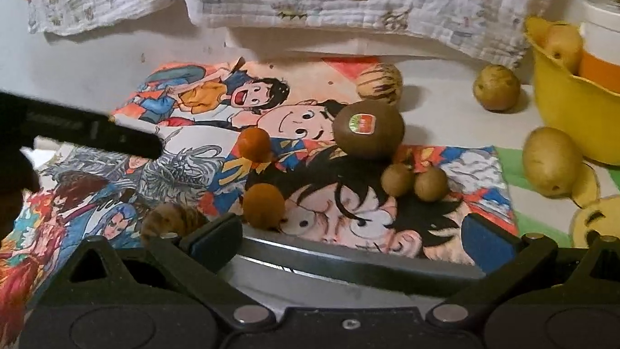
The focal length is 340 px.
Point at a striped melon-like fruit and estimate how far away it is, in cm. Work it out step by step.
Pixel: (382, 82)
Opposite edges: (357, 77), (402, 87)
Size in the image = sqrt((402 - 357)**2 + (87 - 77)**2) = 46 px
Physical size ~ 5.0 cm
Distance from the camera = focal length * physical size / size in the image = 340 * 5.0 / 46 = 37.0 cm
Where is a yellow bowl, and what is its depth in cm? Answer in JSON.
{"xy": [616, 129], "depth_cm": 23.4}
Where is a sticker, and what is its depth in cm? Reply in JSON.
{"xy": [361, 123], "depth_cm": 28.9}
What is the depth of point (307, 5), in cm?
38.9
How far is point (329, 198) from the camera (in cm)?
27.7
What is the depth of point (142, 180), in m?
0.30
